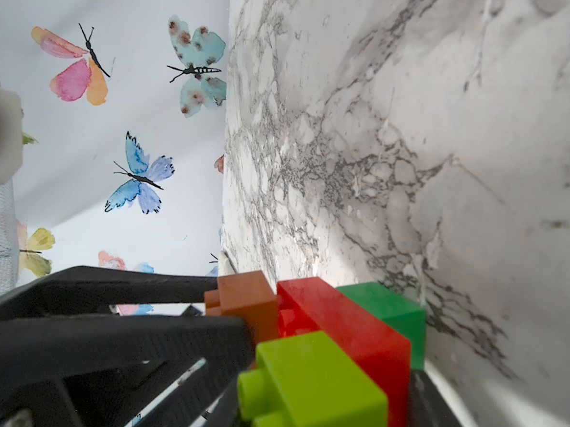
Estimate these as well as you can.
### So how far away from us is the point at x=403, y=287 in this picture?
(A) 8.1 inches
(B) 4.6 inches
(B)

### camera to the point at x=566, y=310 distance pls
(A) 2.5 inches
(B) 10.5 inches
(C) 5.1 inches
(A)

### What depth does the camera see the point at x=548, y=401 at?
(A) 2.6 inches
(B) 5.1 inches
(A)

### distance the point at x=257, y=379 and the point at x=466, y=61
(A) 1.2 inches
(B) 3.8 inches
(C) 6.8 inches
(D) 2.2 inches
(B)

